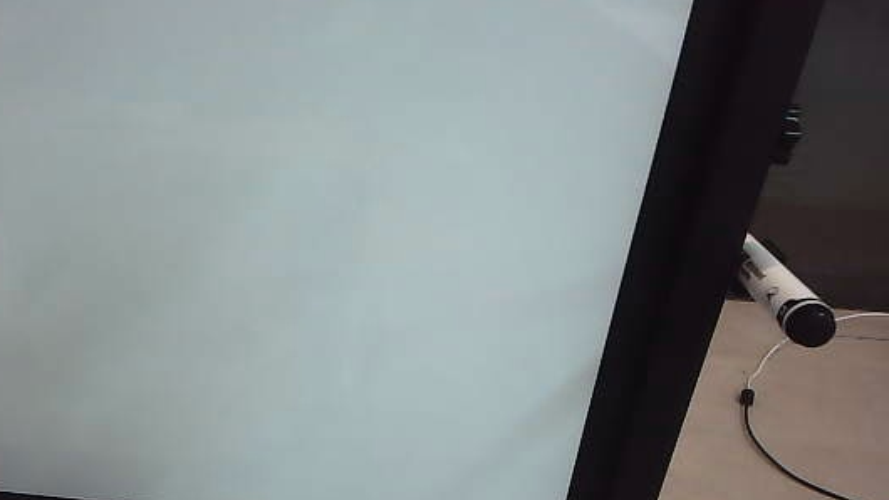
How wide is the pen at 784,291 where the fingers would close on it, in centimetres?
1.5

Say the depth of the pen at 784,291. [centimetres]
26.1

